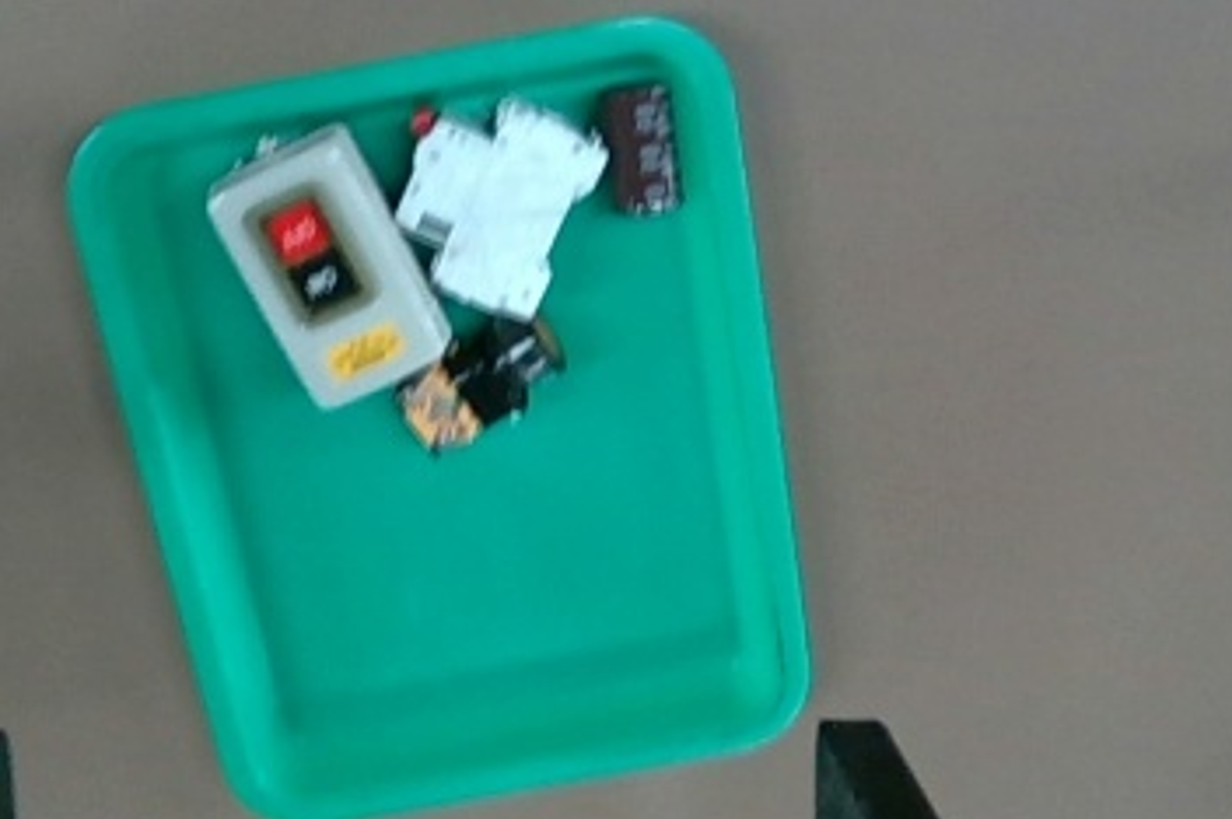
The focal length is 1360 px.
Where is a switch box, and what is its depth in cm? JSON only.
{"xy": [313, 278], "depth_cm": 51.8}
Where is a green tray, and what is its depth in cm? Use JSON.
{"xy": [432, 607], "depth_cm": 61.2}
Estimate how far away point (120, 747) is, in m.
0.627
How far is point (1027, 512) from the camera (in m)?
0.613
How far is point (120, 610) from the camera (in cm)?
60.8
